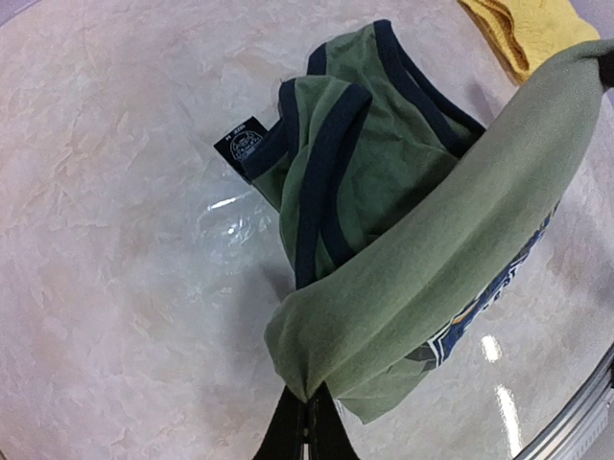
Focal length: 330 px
sensor-to-spot at (x=286, y=193) distance: 21.4 cm
measured depth of the spot at (x=39, y=280): 20.1 cm
Euclidean the spot at (x=286, y=193)–the spot at (x=141, y=281): 12.5 cm
the spot at (x=364, y=426) / the spot at (x=185, y=75) distance: 32.8 cm
depth to the spot at (x=364, y=426): 23.6 cm
